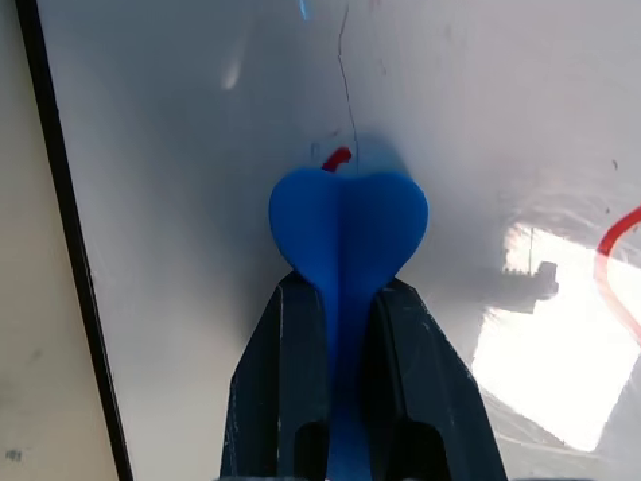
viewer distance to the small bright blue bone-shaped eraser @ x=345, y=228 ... 111 mm
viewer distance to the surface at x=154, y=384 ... 152 mm
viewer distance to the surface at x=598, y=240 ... 129 mm
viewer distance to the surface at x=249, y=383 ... 87 mm
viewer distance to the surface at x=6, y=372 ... 148 mm
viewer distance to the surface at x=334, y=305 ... 109 mm
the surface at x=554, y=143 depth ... 122 mm
